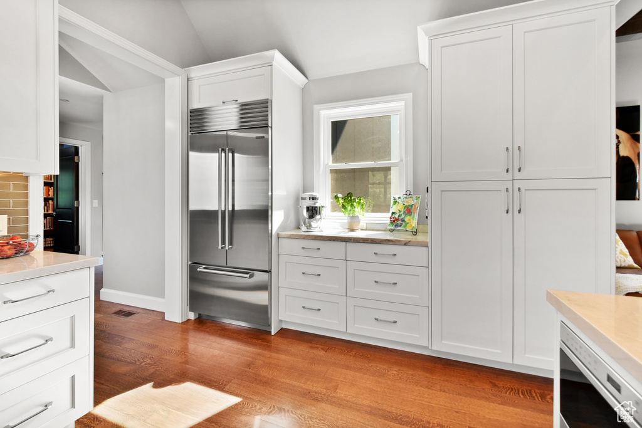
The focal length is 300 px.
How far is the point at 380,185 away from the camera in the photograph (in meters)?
2.98

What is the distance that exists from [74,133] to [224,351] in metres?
5.25

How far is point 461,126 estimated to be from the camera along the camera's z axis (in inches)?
80.8

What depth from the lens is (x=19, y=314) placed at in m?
1.25

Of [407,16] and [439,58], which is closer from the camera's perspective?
[439,58]

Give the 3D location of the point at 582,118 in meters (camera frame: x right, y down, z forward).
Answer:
(1.57, -0.57, 1.82)

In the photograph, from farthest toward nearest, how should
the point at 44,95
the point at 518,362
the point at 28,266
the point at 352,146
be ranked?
the point at 352,146
the point at 518,362
the point at 44,95
the point at 28,266

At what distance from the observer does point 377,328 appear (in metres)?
2.34

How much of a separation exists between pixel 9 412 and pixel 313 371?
4.89ft

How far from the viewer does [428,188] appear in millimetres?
2139

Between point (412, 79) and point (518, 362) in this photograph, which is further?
point (412, 79)

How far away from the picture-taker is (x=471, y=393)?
5.96ft

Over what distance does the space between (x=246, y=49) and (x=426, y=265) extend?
8.92ft

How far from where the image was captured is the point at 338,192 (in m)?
3.16

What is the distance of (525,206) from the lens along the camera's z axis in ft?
6.35

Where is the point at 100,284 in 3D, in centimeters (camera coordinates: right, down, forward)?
(-298, 96, 411)

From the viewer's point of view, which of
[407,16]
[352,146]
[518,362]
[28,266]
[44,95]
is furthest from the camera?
[352,146]

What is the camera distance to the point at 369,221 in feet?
9.70

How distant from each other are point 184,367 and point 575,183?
2792mm

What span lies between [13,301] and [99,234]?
522cm

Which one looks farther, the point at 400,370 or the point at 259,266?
the point at 259,266

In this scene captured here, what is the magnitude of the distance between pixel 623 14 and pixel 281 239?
9.66 feet

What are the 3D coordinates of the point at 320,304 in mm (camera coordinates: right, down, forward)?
(-3, 757, 2531)
